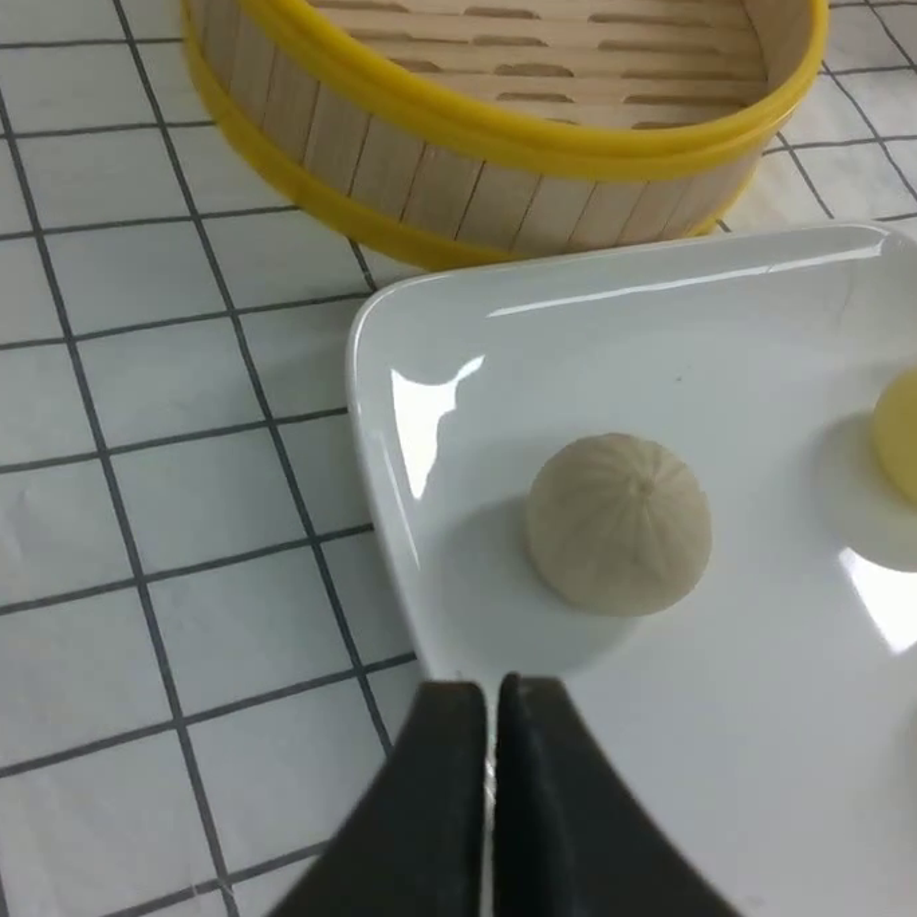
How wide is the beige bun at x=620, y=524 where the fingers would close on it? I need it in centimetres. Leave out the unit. 5.0
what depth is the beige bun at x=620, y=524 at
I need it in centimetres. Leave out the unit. 31.3
